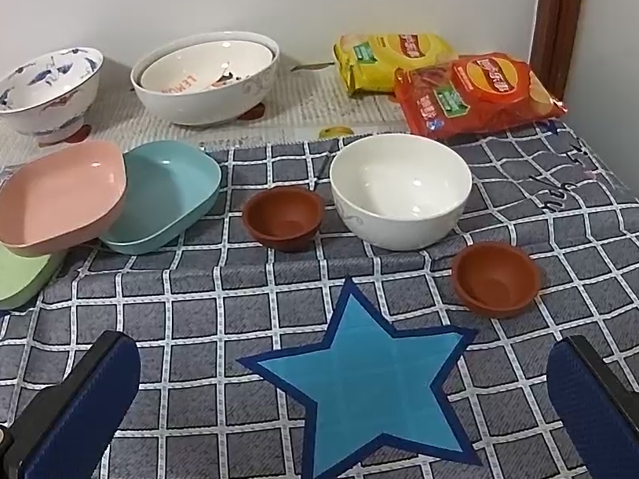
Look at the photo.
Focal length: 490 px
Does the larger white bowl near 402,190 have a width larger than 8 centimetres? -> Yes.
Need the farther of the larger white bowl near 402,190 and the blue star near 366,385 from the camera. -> The larger white bowl is further away.
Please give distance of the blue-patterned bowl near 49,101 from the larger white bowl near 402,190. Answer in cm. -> Close to 43.2 centimetres.
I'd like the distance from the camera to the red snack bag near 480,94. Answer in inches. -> About 21.0 inches from the camera.
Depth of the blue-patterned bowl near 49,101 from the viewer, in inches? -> About 19.9 inches.
